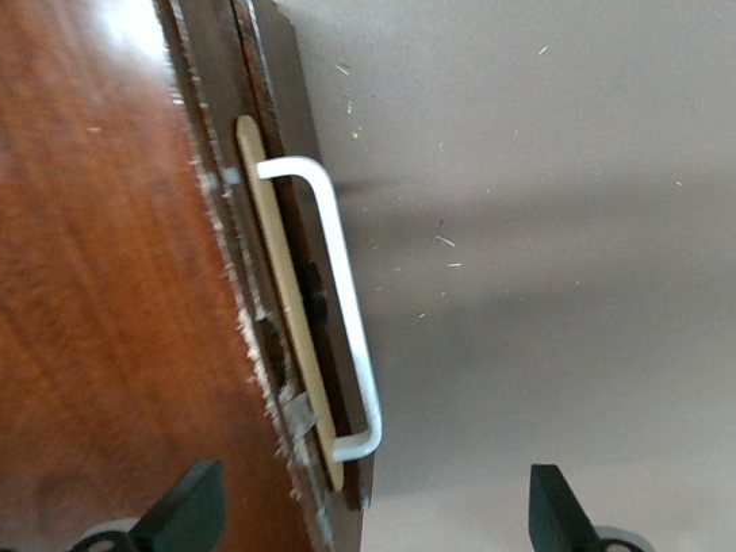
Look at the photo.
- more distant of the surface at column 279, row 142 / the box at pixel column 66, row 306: the surface at column 279, row 142
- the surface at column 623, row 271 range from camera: 0.41 meters
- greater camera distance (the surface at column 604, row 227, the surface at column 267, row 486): the surface at column 604, row 227
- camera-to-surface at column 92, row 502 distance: 0.24 meters
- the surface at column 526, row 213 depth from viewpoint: 0.40 meters
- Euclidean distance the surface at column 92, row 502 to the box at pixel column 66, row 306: 0.10 meters
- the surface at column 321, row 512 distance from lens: 0.25 meters
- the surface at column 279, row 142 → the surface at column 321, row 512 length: 0.19 meters
